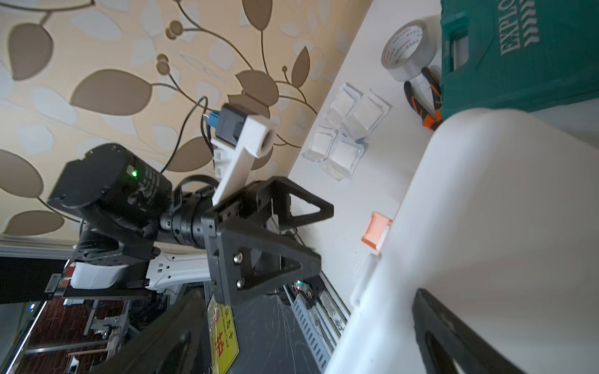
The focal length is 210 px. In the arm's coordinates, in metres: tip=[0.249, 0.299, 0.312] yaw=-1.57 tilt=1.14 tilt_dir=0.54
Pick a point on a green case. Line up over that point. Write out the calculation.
Green case: pixel (531, 66)
Where the gripper would land: (476, 295)
Error right in the image ≈ 0.131 m
Error up in the image ≈ 0.236 m
Image right, in the arm's axes = (cos(yaw), sin(yaw)) = (cos(-1.57), sin(-1.57)) = (0.001, -1.000)
Image up, in the arm's axes = (-sin(yaw), cos(yaw)) = (1.000, 0.001)
Move = error right · image right + error up · image up = 0.131 · (0.001, -1.000) + 0.236 · (1.000, 0.001) = (0.236, -0.131) m
Target = tip + move = (0.249, 0.299) + (0.236, -0.131) = (0.485, 0.168) m
Distance to move = √(0.236² + (-0.131)²) = 0.270 m
Already lined up (within 0.02 m)? 0.270 ≥ 0.02, so no
